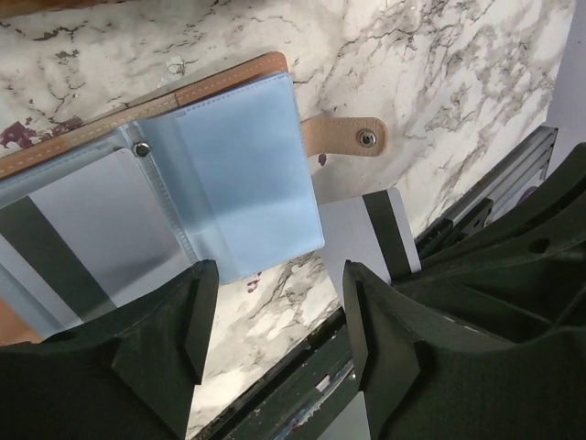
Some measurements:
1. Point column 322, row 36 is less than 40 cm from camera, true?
yep
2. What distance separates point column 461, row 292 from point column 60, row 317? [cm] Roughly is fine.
19
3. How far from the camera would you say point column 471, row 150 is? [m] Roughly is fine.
0.38
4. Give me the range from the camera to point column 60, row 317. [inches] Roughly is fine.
5
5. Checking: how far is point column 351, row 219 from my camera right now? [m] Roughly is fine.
0.19
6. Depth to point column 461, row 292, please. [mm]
198
